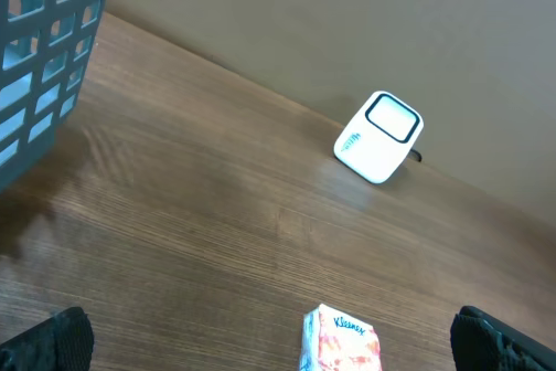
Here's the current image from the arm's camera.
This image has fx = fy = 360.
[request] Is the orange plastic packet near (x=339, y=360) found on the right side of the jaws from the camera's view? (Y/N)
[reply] Y
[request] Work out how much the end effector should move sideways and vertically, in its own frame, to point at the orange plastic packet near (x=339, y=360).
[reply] right by 4.3 cm; down by 12.9 cm
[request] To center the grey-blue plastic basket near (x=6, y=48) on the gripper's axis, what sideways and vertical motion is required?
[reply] left by 11.4 cm; up by 6.4 cm
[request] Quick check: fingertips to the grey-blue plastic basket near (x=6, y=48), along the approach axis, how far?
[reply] about 9.2 cm
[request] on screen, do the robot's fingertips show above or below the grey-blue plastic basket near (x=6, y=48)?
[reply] below
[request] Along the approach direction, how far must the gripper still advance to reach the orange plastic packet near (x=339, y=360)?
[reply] about 9.6 cm
